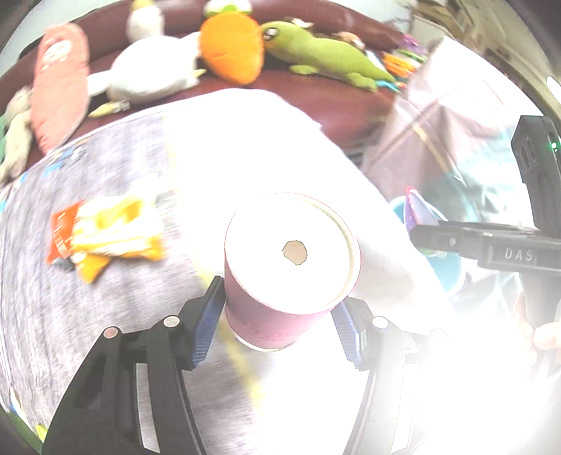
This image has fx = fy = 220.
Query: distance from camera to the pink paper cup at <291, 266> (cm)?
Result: approx. 7.3 centimetres
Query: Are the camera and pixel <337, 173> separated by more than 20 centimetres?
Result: yes
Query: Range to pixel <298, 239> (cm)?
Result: approx. 7.9 centimetres
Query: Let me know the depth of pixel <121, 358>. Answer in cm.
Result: approx. 4.8 centimetres
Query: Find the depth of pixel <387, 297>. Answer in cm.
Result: approx. 20.8 centimetres
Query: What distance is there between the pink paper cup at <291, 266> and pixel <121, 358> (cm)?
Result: approx. 6.9 centimetres
